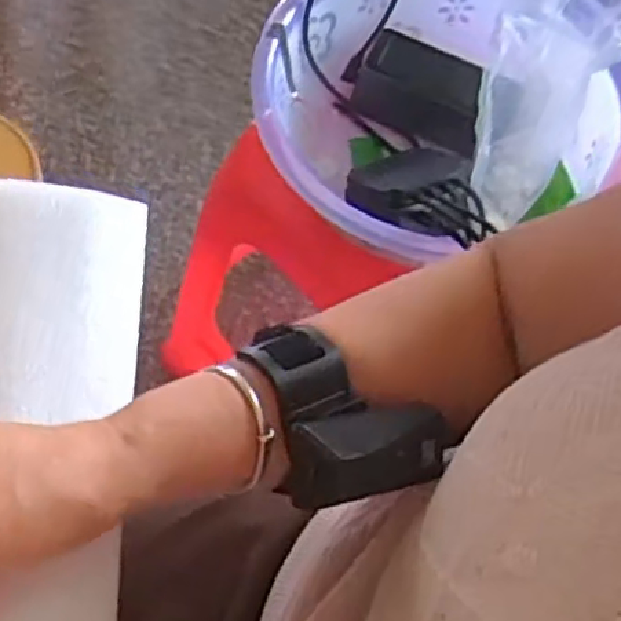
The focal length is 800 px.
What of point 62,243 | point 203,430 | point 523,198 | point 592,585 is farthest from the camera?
point 523,198

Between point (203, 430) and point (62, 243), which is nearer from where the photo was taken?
point (203, 430)

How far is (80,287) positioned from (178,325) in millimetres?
626

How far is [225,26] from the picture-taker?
4.851 feet

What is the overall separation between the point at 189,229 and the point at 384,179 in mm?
652

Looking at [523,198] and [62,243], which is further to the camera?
[523,198]

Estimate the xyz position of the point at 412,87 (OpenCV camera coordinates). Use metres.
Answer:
(0.080, -0.183, 0.710)

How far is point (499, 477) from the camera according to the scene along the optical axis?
0.261 metres

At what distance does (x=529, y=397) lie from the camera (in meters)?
0.276

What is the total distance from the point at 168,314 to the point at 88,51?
1.835 ft

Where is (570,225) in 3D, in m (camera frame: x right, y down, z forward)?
(0.107, -0.034, 0.366)

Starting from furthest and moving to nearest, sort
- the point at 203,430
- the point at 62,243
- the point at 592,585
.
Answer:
the point at 62,243
the point at 203,430
the point at 592,585

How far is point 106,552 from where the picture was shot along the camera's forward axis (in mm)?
323

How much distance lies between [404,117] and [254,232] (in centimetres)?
16.2

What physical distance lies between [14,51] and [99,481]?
4.300 ft

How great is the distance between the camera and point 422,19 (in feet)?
2.544

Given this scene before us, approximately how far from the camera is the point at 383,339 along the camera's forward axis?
1.170 ft

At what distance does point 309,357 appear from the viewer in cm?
33.8

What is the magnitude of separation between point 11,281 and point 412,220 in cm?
33.8

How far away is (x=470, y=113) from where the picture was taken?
72.0 cm

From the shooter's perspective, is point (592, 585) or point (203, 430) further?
point (203, 430)

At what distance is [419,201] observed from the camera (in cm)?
62.9

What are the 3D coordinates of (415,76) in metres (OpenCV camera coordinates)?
(0.082, -0.192, 0.711)
